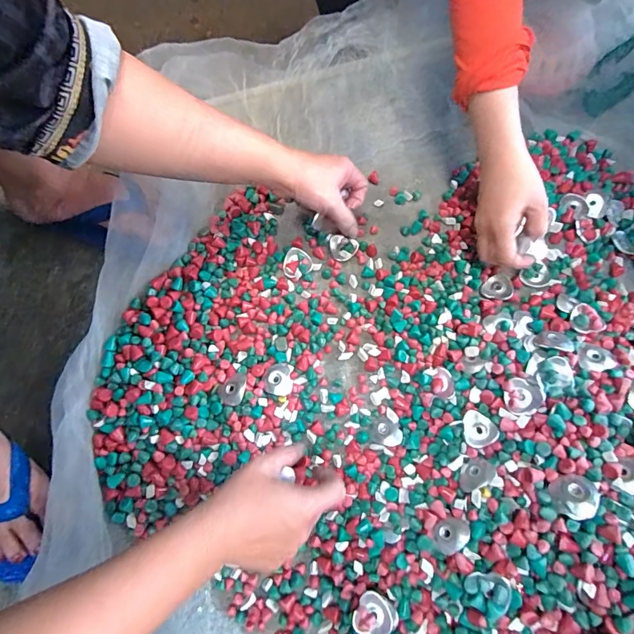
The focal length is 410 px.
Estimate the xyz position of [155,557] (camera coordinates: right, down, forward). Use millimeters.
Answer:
(-110, 165, 279)

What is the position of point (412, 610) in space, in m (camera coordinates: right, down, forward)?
(0.087, 0.270, 0.375)

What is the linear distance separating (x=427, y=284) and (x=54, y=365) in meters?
0.46

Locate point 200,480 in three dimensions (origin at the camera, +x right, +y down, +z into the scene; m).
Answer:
(-0.121, 0.170, 0.424)

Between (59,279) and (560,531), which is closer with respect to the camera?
(560,531)

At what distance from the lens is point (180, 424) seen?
42.8cm

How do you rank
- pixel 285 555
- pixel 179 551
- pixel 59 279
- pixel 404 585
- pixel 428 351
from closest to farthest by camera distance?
pixel 179 551 < pixel 285 555 < pixel 404 585 < pixel 428 351 < pixel 59 279

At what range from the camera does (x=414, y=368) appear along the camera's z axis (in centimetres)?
46.4

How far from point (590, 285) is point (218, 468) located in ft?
1.58

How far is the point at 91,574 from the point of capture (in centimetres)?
27.0

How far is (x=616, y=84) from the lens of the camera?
513 millimetres

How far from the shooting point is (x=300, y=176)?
40.1 cm

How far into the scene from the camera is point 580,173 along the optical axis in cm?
53.4

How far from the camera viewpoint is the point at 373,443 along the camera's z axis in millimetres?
442

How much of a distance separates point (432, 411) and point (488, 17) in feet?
1.29

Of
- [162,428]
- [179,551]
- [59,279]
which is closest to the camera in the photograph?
[179,551]

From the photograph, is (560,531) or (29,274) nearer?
(560,531)

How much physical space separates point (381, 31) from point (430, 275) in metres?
0.32

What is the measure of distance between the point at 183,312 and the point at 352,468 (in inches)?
10.09

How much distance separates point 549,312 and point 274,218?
350mm

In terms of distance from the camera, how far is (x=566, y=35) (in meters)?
0.53

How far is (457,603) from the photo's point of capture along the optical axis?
0.36 m

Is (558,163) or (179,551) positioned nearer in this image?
(179,551)
